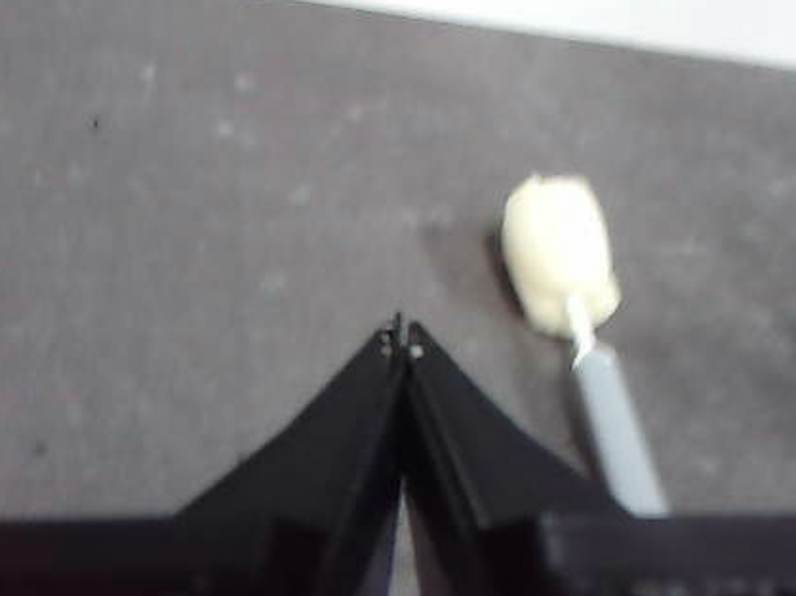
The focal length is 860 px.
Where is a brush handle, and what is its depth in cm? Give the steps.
Pixel: (600, 379)
Opposite edges: (595, 441), (640, 426)
Span in the image = √((640 - 595)² + (441 - 426)²) = 47 px
True span ≈ 2.1 cm
Depth = focal length · true span / span in the image = 860 · 2.1 / 47 = 38.4 cm
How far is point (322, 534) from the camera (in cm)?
7.5
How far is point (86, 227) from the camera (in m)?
0.435
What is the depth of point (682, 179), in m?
0.653
